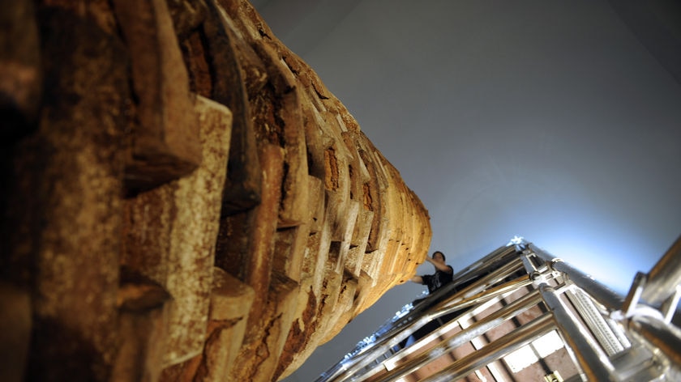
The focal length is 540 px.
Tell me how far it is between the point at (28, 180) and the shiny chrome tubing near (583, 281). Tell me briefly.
Estimated: 4.57 metres.
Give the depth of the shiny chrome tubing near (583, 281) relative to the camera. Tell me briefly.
I'd say 4.97 metres.
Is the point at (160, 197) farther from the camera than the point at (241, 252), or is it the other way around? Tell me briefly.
The point at (241, 252), by depth.
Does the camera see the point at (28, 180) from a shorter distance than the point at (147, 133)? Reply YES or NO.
YES
